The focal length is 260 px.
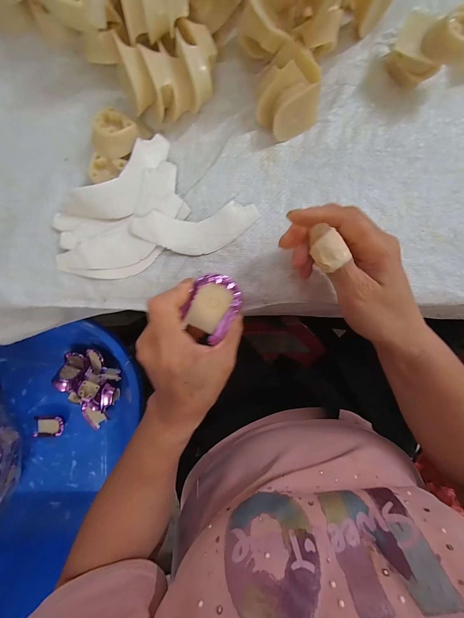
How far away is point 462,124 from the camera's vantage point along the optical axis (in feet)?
0.85

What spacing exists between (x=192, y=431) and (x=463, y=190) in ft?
1.15

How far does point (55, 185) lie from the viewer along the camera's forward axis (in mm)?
246

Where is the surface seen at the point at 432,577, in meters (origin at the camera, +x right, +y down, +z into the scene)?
(0.117, 0.157, 0.152)

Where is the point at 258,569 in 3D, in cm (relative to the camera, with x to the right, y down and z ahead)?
(1.7, 16.2, 16.2)

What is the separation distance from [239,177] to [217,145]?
0.124 feet

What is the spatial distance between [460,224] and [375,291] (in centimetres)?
17.7

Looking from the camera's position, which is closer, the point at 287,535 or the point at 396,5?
the point at 287,535

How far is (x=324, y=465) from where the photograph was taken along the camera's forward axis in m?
0.24

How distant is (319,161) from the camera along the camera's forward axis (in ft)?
0.83

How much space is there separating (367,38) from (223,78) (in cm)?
14.0

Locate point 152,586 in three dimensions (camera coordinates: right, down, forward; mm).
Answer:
(-59, 207, 194)

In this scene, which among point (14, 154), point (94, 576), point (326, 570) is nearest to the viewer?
point (326, 570)

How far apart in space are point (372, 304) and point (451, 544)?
160 millimetres

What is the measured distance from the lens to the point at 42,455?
511 millimetres

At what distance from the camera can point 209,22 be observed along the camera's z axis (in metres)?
0.23

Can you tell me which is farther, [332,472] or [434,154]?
[434,154]

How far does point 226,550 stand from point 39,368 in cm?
49.6

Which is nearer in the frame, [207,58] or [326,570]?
[326,570]

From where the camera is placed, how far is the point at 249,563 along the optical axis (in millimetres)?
166

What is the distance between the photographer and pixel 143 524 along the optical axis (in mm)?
223

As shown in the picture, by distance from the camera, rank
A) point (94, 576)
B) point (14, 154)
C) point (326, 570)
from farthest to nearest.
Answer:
point (14, 154) > point (94, 576) > point (326, 570)

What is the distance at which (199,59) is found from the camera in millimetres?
209
